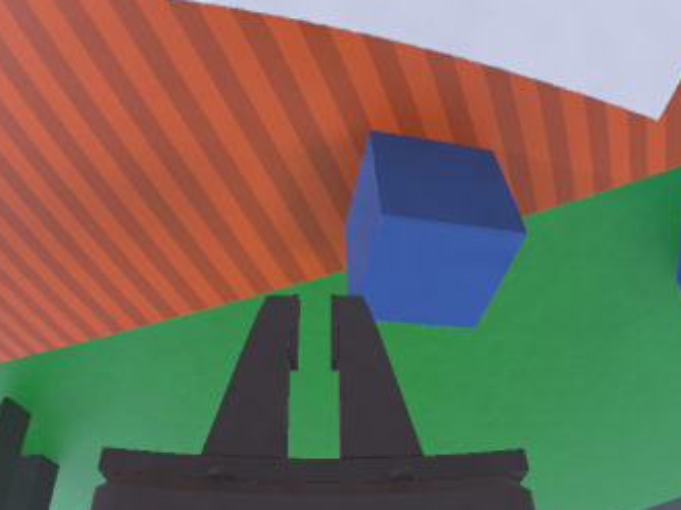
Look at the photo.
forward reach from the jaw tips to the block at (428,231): 3.1 cm
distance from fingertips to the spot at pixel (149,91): 10.3 cm
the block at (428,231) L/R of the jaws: Right
